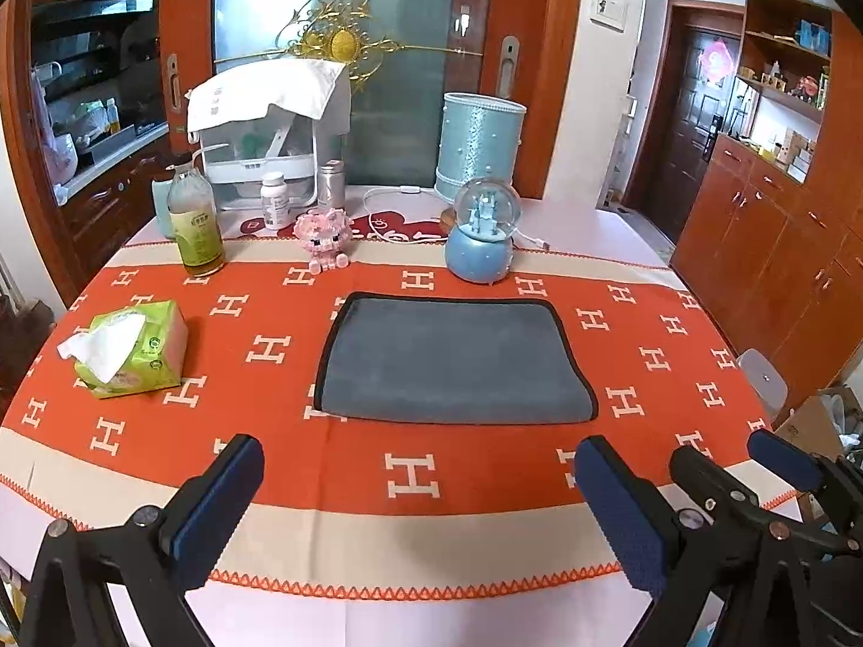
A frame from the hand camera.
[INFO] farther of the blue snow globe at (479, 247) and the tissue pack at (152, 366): the blue snow globe
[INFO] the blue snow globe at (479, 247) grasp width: 8.4 centimeters
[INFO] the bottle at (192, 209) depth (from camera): 43.8 centimeters
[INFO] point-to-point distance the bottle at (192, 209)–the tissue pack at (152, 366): 24.4 centimeters
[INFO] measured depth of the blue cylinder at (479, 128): 50.2 centimeters
